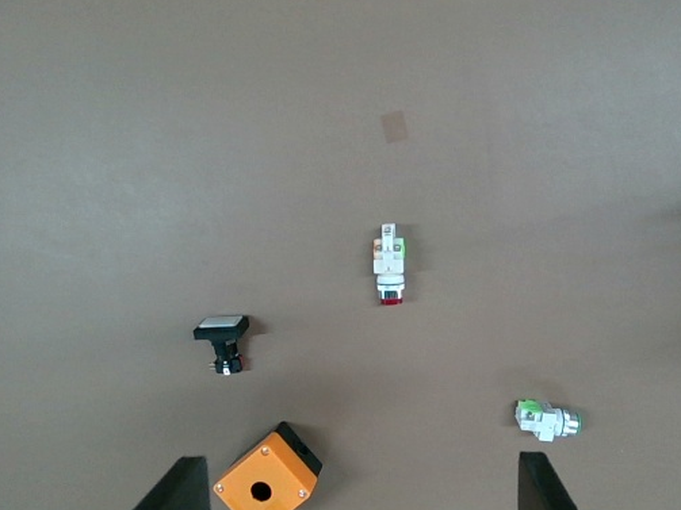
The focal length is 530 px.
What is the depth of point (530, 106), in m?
0.531
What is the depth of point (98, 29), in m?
0.549
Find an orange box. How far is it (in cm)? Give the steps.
Position in the image: (266, 478)
Edge pixels: (247, 453), (296, 509)
Apparent span = √((296 − 247)² + (509 − 453)²) = 74 px
True span ≈ 7.5 cm
Depth = focal length × true span / apparent span = 530 × 7.5 / 74 = 53.7 cm
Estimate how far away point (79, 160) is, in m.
0.566
